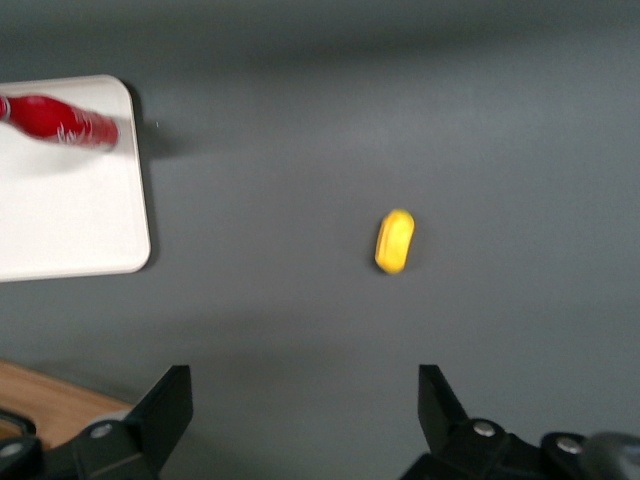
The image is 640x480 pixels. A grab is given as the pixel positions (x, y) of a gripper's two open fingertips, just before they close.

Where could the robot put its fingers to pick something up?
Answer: [[370, 235], [411, 245]]

